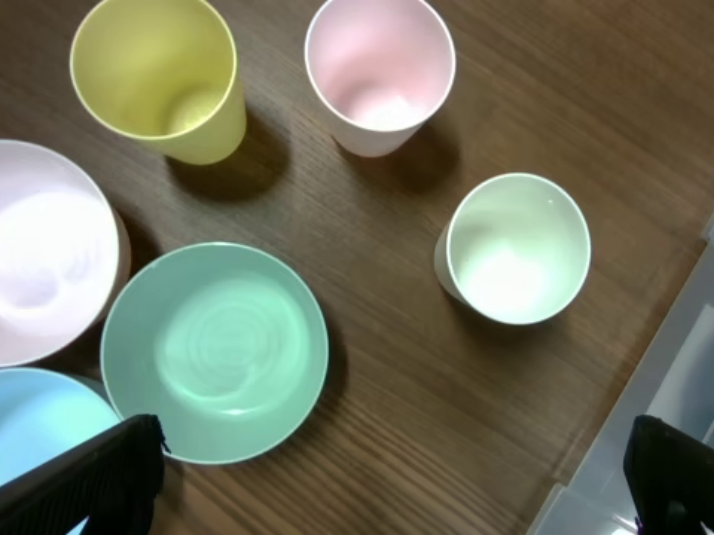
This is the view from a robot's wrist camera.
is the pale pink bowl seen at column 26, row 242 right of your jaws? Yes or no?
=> No
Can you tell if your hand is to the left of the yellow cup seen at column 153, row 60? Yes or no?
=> No
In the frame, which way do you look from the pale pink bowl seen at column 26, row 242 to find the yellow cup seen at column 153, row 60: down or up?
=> Up
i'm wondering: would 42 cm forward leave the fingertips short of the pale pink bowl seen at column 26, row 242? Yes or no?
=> No
